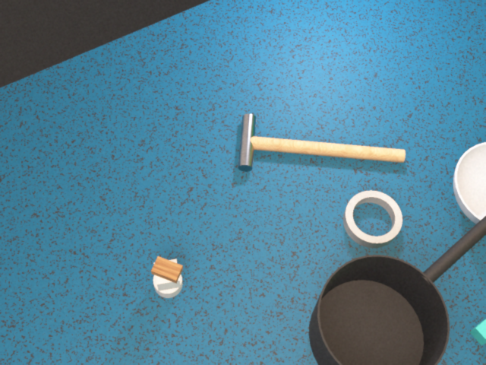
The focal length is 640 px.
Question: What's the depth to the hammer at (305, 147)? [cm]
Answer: 119.5

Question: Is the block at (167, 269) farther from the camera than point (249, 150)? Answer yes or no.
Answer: No.

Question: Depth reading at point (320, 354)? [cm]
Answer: 99.7

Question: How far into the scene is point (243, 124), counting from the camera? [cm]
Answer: 121.4

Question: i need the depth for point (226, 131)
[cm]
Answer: 123.1

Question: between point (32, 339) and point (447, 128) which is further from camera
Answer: point (447, 128)

